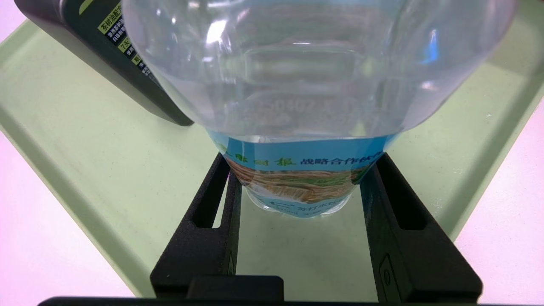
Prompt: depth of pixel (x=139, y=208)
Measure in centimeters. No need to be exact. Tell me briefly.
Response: The distance between the lens and pixel (x=139, y=208) is 18cm.

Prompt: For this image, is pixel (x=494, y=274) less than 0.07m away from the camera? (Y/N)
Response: N

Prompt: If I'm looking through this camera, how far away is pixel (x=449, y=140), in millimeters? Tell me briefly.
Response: Along the camera's viewing axis, pixel (x=449, y=140) is 153mm out.

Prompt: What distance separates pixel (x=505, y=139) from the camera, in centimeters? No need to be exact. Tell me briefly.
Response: In this image, the depth of pixel (x=505, y=139) is roughly 14cm.

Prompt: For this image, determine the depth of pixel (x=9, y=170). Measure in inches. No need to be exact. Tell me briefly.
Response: Measured from the camera, pixel (x=9, y=170) is 9in away.

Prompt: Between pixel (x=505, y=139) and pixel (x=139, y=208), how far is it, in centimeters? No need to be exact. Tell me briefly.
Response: Going straight from pixel (x=139, y=208) to pixel (x=505, y=139) covers 22cm.

